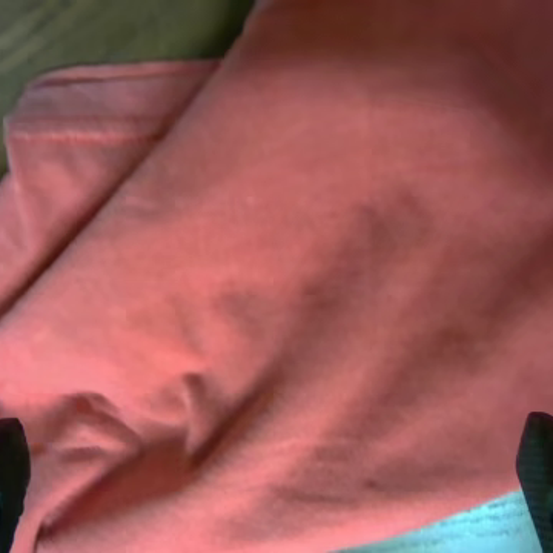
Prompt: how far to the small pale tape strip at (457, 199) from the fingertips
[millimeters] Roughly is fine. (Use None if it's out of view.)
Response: None

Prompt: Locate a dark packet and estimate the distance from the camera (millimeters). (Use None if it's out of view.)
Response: None

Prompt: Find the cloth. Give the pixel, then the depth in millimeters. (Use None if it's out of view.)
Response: (366, 261), 158 mm

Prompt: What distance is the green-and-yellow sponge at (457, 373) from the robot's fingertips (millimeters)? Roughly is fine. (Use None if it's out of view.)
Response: None

